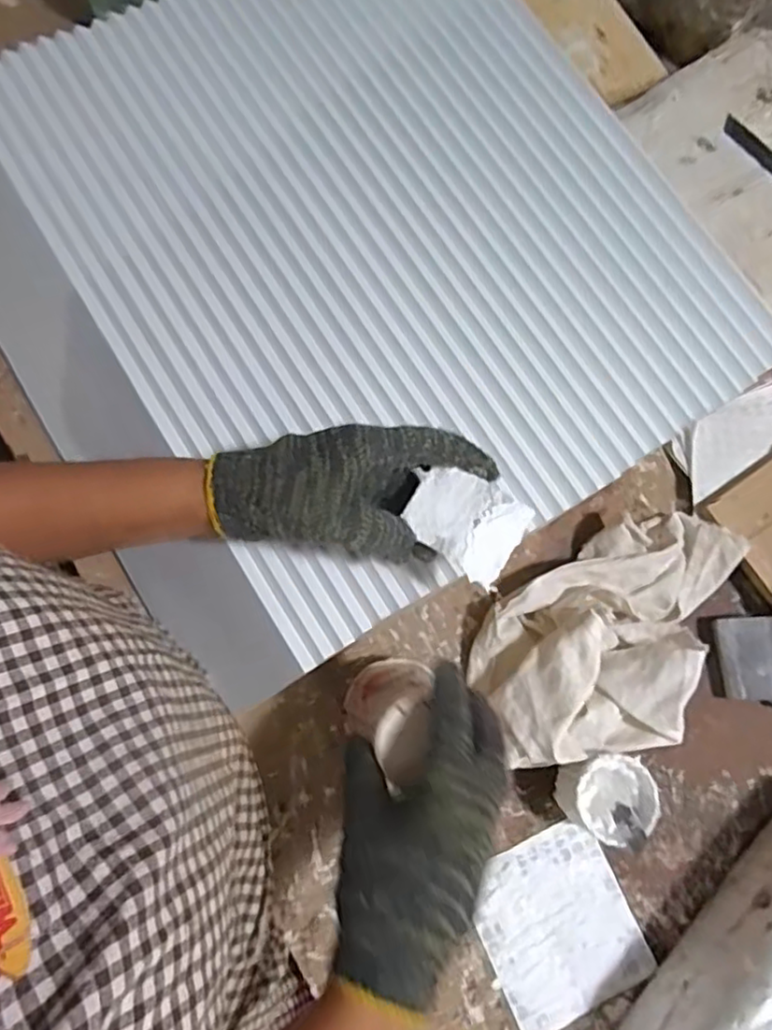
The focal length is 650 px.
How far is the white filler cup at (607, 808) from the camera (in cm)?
50.9
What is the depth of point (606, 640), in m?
0.490
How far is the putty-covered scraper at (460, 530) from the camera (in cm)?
40.7
